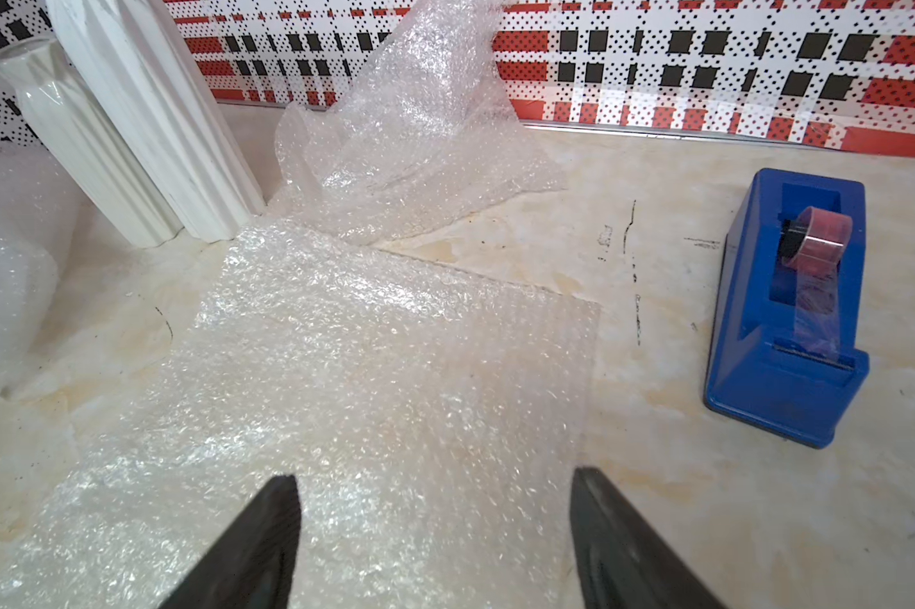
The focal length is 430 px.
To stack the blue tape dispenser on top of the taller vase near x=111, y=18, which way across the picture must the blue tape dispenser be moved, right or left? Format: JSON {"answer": "left"}
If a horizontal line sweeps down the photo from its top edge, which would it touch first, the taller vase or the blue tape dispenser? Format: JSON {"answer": "the taller vase"}
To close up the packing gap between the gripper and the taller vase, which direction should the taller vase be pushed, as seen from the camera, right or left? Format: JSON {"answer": "right"}
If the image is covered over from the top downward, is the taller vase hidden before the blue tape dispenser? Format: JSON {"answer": "yes"}
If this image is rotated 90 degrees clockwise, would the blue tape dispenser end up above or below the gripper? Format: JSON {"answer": "below"}
